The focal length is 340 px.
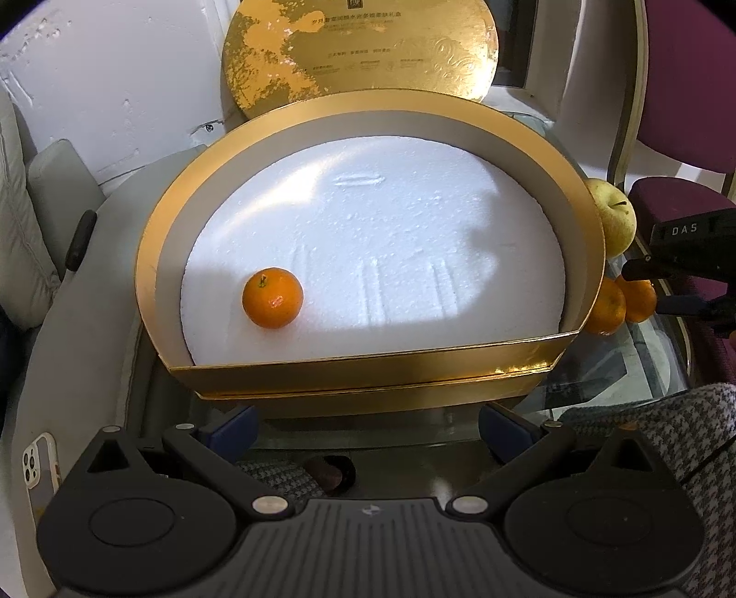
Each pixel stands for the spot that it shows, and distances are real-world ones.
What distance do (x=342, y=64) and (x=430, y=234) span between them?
0.859ft

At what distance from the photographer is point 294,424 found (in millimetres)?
231

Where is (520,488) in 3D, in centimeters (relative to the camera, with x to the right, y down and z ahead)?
(3.2, 3.6, 6.3)

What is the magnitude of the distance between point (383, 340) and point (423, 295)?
47 mm

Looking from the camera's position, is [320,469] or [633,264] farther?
[320,469]

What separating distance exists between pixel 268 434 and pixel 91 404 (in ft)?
0.64

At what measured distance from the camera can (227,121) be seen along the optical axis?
1.422 feet

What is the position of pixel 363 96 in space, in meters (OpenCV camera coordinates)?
(-0.010, -0.254, 0.324)

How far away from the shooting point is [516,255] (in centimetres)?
26.5

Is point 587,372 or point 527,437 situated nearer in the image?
point 527,437

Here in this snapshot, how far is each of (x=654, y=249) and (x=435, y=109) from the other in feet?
0.88

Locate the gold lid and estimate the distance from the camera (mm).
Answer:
(359,50), 324 mm

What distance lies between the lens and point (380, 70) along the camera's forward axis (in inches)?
13.21

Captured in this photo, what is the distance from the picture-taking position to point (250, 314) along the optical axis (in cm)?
22.6

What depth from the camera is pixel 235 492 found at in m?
0.06

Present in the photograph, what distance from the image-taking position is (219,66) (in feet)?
1.14

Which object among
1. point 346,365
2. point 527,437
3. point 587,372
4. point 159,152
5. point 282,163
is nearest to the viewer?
point 527,437

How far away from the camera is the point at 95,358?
0.26 meters
